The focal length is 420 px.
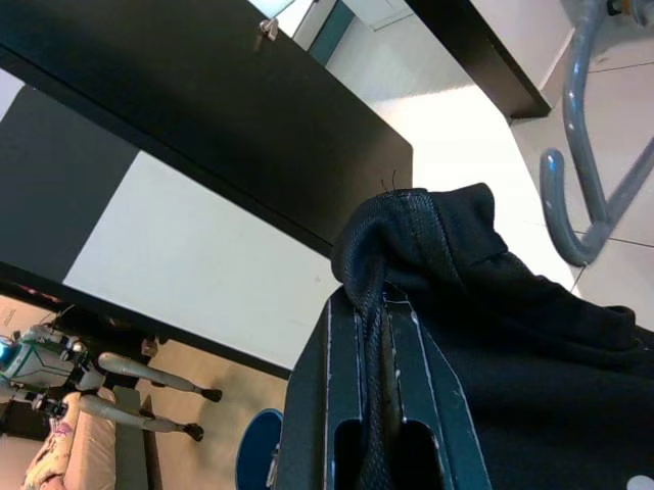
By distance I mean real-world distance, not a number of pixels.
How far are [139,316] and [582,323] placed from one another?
982 millimetres

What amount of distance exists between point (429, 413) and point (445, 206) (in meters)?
0.052

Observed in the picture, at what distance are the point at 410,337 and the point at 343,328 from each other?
0.013 m

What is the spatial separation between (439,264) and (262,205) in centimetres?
102.7

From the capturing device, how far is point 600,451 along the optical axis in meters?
0.110

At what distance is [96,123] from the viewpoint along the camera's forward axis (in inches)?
34.98

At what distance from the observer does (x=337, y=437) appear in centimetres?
6.4

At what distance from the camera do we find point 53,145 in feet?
2.798

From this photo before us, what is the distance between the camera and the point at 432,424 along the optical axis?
0.064 m

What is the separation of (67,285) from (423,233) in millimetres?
977

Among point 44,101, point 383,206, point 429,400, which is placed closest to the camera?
point 429,400

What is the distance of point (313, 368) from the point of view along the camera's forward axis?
77 mm

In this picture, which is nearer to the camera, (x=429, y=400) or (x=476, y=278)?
(x=429, y=400)

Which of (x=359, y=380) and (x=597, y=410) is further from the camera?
(x=597, y=410)

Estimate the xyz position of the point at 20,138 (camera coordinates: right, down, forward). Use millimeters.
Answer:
(-595, -211, 828)

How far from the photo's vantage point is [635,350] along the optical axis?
118 mm

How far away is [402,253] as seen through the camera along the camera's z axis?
0.097 m

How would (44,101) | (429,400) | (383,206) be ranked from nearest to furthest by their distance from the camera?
(429,400)
(383,206)
(44,101)

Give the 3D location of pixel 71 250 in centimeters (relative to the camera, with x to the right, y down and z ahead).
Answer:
(-53.1, 1.4, 88.6)

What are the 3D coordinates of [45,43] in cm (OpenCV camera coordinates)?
(-59.1, -43.5, 89.8)

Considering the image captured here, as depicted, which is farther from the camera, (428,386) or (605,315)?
(605,315)

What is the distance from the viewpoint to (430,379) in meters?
0.072

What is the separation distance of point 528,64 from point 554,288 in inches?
53.95
